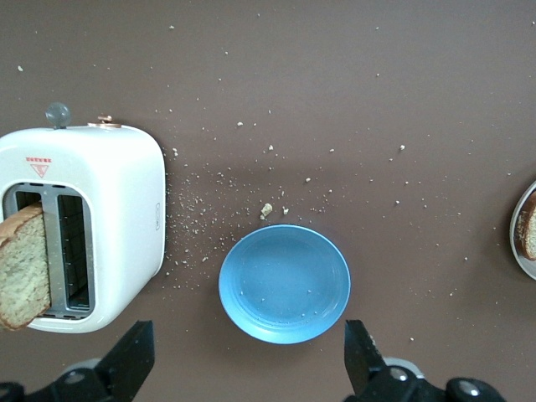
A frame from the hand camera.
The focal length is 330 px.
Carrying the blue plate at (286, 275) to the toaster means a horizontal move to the left in the frame.
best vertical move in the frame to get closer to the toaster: up
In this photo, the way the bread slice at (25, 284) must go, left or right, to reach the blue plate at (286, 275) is right.
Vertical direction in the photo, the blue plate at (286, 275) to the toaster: up.
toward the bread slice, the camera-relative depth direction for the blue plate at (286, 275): closer
